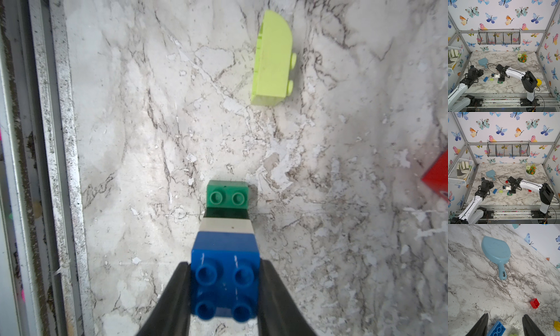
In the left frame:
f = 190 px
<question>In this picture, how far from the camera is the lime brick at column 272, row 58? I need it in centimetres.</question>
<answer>Estimated at 12cm.</answer>
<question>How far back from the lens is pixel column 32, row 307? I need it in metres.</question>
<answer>0.17m from the camera.</answer>
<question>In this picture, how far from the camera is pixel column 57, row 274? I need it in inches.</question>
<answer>About 8in.</answer>
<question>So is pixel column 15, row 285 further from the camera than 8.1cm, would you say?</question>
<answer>Yes.</answer>
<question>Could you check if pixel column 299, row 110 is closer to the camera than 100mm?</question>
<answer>No.</answer>
